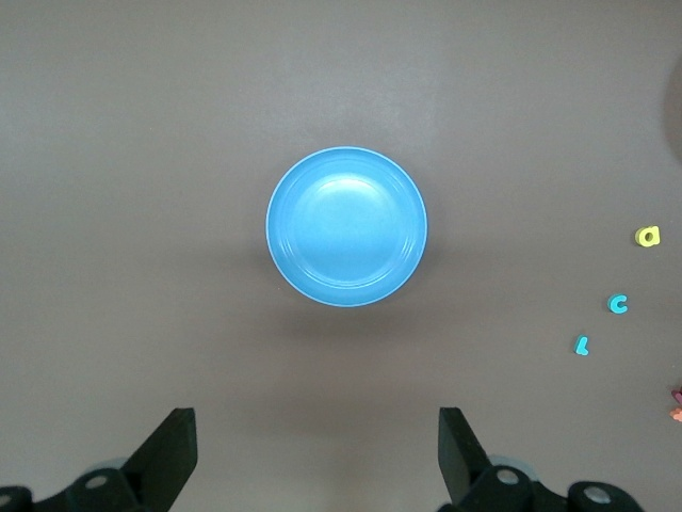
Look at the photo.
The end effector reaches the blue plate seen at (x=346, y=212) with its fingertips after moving 1 inch to the right, 4 inches up and 14 inches forward.
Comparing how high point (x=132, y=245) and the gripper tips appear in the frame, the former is higher.
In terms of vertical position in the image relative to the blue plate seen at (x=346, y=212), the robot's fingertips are further down.
